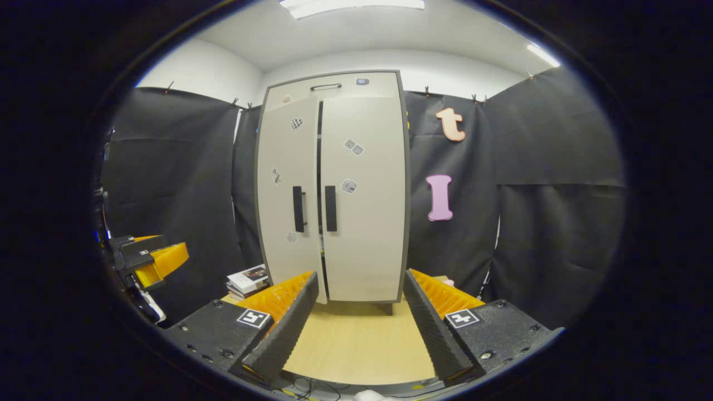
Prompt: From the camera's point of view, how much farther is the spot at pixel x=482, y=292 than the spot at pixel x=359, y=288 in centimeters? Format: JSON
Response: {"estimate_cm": 44.7}

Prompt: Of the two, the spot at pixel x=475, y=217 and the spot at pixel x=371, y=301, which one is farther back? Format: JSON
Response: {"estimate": "spot at pixel x=475, y=217"}

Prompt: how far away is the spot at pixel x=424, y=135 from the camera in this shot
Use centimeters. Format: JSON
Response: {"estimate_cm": 104.8}

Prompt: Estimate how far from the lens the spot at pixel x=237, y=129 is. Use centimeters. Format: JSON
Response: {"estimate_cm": 109.7}

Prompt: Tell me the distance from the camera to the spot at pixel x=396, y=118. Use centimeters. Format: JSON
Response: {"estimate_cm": 49.4}

